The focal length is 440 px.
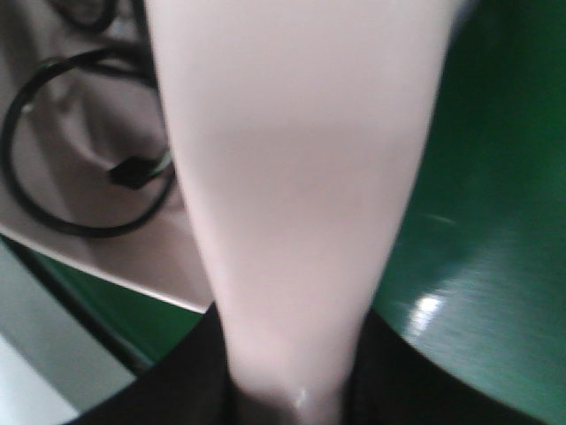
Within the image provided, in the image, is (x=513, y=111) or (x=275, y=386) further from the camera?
(x=513, y=111)

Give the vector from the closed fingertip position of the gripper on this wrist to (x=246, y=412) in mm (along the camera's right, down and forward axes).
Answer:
(-8, 14, -29)

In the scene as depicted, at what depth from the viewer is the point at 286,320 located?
0.08m

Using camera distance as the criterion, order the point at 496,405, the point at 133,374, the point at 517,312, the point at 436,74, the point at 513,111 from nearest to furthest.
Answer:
1. the point at 496,405
2. the point at 436,74
3. the point at 513,111
4. the point at 517,312
5. the point at 133,374

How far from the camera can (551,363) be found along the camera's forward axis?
0.578ft

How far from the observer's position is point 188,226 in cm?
20.4

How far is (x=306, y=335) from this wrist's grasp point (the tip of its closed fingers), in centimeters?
3.8

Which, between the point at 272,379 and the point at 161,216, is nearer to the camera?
the point at 272,379

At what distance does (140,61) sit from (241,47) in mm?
124

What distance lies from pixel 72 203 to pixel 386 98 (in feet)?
0.56

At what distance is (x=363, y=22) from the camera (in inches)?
2.68

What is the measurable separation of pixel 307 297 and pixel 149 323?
189mm

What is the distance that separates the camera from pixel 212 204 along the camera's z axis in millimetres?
79

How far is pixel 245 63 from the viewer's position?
0.233ft

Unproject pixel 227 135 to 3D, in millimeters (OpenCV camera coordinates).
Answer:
(-9, -11, 74)

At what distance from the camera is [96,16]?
0.17 meters

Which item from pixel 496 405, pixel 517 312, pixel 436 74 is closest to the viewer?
pixel 496 405

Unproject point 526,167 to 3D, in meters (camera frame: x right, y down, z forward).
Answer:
(0.087, -0.011, 0.158)

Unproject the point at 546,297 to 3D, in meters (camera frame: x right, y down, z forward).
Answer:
(0.101, 0.038, 0.170)

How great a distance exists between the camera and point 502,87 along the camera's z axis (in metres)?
0.15

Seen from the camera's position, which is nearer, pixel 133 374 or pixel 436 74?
pixel 436 74

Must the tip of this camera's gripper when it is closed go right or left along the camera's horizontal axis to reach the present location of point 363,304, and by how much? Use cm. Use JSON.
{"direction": "right", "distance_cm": 1.7}

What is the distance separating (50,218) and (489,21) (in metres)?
0.18

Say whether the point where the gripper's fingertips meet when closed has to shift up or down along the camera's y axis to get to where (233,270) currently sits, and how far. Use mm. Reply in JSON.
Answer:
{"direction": "up", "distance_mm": 17}

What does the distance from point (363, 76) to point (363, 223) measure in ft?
0.09

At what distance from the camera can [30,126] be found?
0.20m
